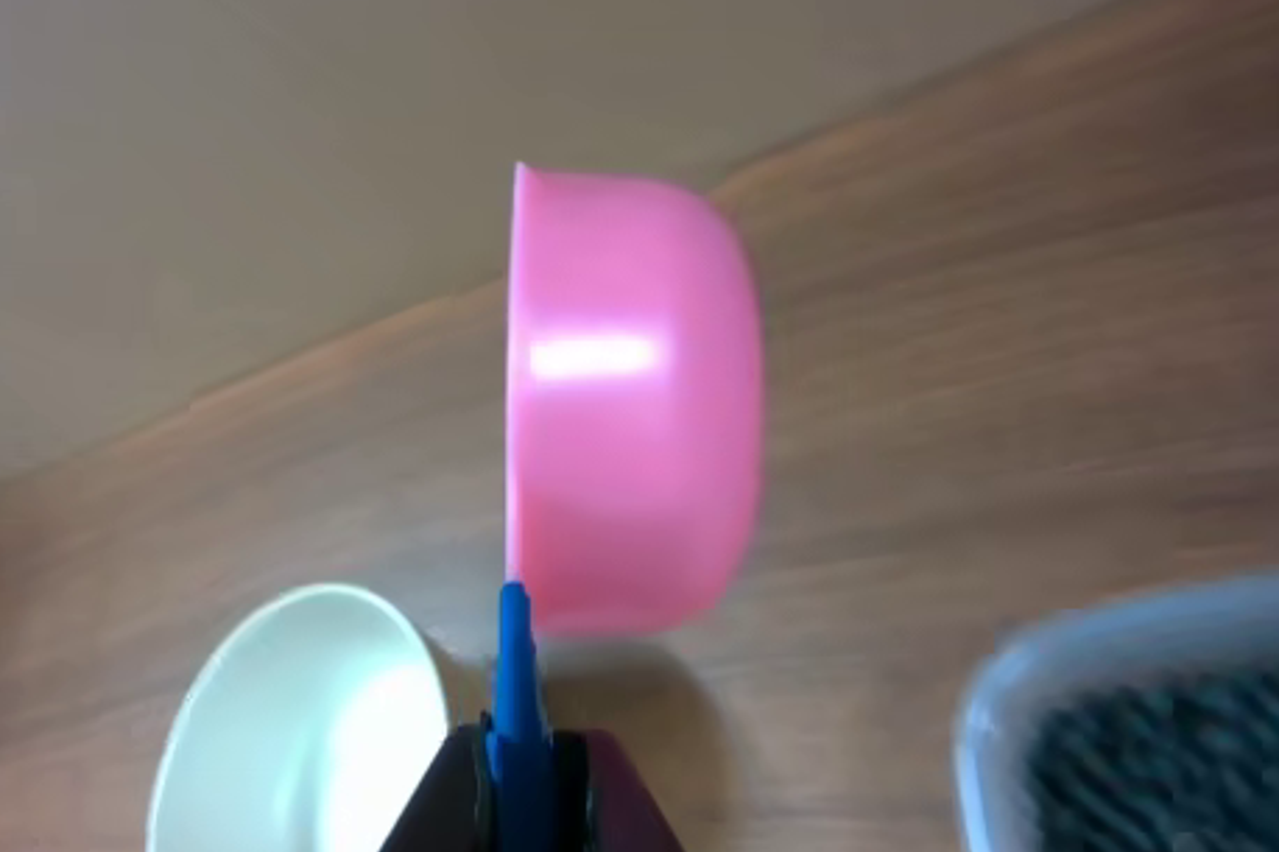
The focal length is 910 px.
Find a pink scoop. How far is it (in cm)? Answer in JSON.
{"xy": [638, 367], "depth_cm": 10.7}
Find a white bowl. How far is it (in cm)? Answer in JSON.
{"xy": [308, 733], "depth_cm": 43.7}
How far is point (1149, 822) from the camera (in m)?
0.249
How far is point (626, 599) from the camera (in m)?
0.116
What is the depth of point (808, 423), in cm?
41.0
